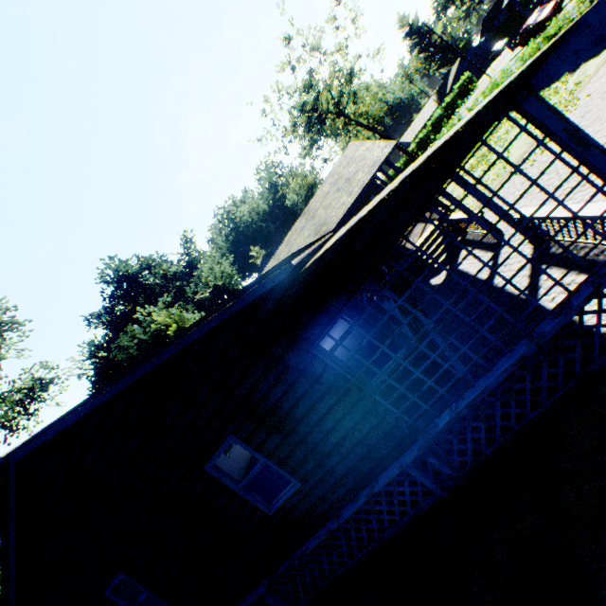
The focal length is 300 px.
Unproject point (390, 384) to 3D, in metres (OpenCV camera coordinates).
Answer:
(1.55, 1.45, 5.37)

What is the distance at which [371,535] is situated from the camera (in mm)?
5754

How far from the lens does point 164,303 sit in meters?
45.4

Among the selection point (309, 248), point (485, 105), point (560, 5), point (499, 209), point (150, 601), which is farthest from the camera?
point (560, 5)

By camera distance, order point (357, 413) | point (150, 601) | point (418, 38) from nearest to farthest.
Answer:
point (357, 413), point (150, 601), point (418, 38)

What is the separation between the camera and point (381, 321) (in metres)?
4.60

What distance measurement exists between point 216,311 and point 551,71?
5.21 metres

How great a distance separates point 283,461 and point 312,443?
0.70 metres

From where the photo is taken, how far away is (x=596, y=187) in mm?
3771

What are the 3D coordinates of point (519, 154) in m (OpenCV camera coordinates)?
(9.18, -6.29, 12.85)

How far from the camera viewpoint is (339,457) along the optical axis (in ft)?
17.3

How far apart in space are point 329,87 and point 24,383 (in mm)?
43712

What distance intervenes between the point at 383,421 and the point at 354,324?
5.45 feet

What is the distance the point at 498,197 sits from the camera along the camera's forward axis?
13.0 feet

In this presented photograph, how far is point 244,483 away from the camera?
19.0 ft

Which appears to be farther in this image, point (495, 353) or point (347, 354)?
point (347, 354)

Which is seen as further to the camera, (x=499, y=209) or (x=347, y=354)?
(x=347, y=354)

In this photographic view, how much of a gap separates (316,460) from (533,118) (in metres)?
5.88

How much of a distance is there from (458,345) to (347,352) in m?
8.01

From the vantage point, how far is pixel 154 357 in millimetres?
4680

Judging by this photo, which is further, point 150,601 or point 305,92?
point 305,92

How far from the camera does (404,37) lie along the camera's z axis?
247ft

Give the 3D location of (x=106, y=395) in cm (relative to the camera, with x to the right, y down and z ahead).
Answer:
(-325, 153, 501)
